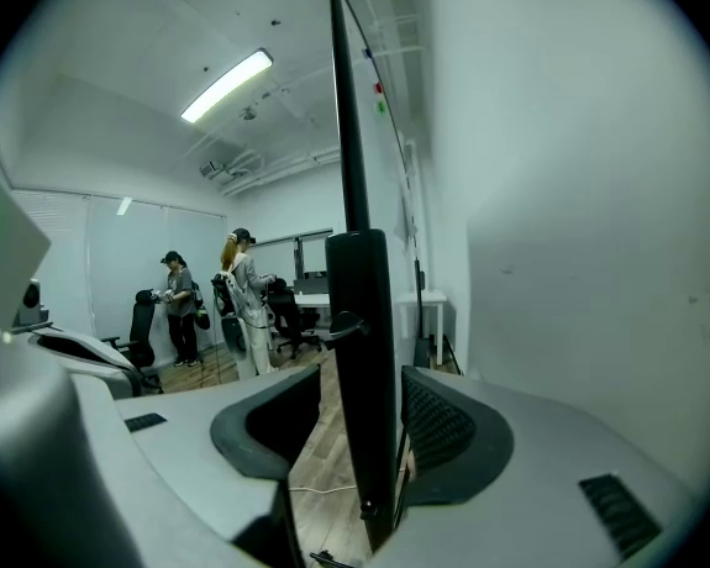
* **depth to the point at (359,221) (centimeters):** 12
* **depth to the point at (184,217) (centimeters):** 237
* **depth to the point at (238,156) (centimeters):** 258
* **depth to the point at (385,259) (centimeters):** 11
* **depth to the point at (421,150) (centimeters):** 226
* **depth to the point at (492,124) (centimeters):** 55
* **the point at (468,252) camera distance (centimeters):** 130
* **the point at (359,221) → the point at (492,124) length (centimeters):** 100
